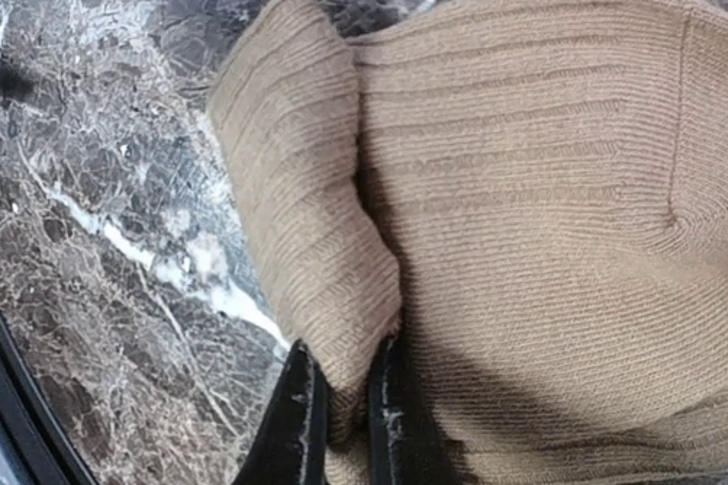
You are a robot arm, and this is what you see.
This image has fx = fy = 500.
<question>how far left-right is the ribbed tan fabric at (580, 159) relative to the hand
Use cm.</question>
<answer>3.7 centimeters right.</answer>
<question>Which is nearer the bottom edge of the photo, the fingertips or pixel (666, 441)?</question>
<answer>Pixel (666, 441).</answer>
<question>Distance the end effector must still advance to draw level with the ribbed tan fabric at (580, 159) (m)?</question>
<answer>About 0.014 meters.</answer>
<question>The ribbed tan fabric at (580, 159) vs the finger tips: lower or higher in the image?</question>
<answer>Higher.</answer>
